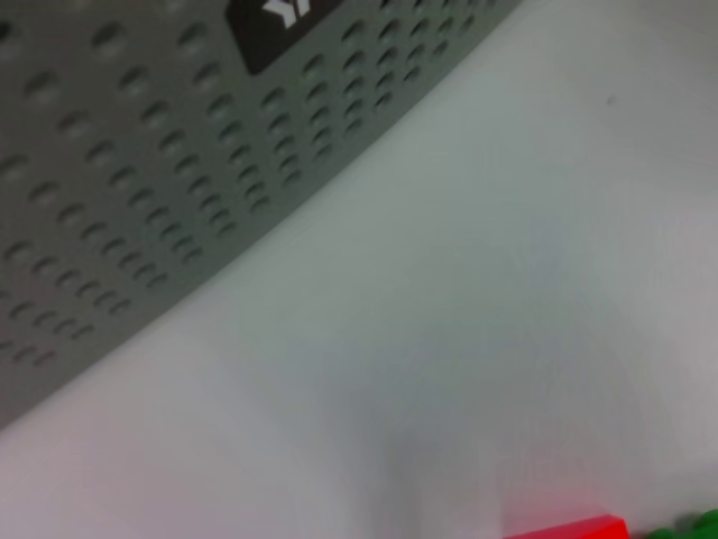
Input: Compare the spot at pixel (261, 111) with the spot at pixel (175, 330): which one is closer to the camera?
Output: spot at pixel (261, 111)
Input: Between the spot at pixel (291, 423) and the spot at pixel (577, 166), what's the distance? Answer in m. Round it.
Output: 0.11
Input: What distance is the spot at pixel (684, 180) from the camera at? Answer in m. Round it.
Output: 0.21
